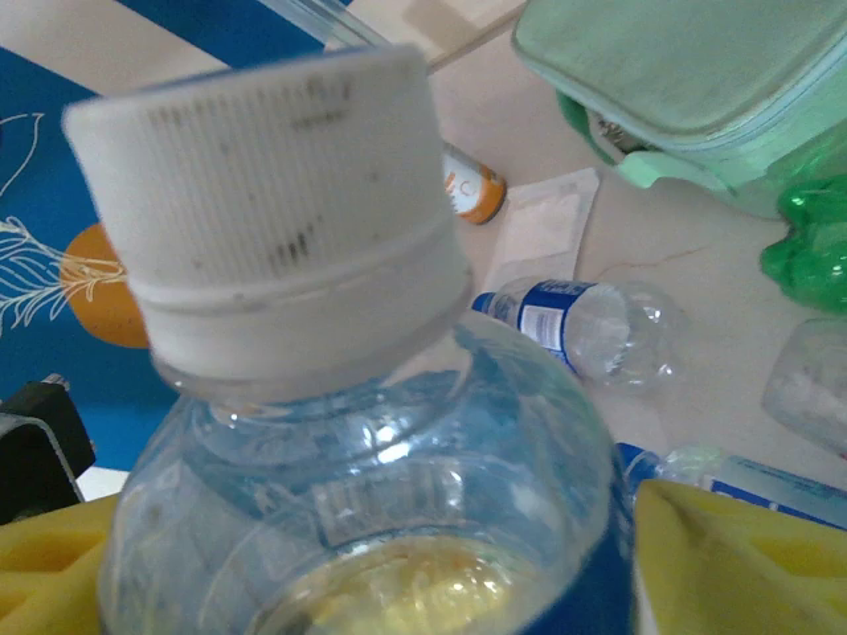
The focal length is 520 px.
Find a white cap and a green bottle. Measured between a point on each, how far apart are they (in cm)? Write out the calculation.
White cap: at (271, 201), depth ≈ 5.1 cm
Green bottle: at (807, 261), depth ≈ 21.6 cm
Gap across the image ≈ 17.7 cm
Depth gap = 21.6 − 5.1 = 16.5 cm
Straight-line distance = √(gap across the image² + depth gap²) = √(17.7² + 16.5²) = 24.2 cm
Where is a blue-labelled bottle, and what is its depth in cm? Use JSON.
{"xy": [372, 463], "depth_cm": 7.0}
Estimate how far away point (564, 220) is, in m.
0.407
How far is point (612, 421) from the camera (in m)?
0.321
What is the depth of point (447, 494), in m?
0.069
